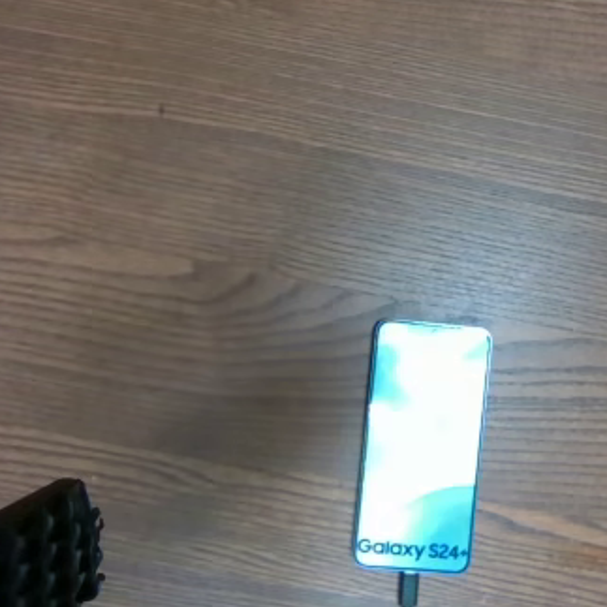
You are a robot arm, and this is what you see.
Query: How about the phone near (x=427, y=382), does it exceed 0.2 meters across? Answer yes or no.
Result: no
